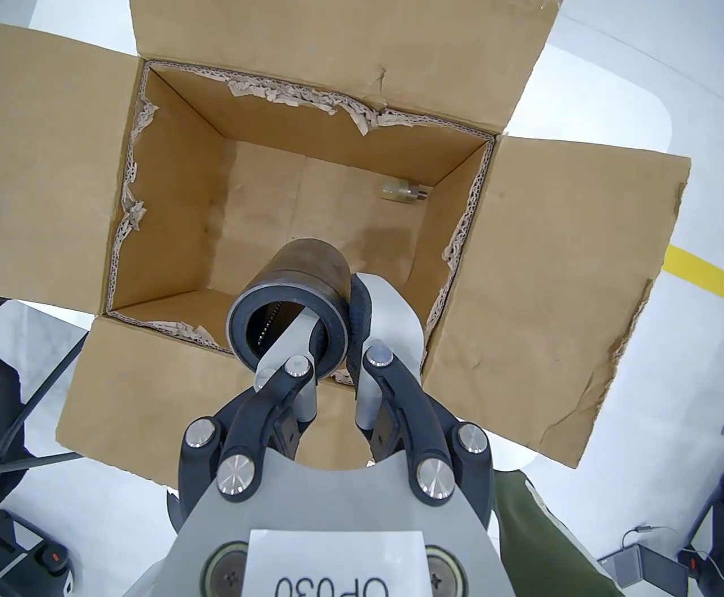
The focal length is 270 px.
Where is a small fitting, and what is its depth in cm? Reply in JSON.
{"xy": [402, 190], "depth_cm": 34.1}
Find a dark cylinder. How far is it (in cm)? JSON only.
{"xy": [300, 278], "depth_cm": 11.0}
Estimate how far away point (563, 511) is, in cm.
102.9
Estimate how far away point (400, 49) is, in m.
0.166
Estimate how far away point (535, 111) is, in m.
0.333
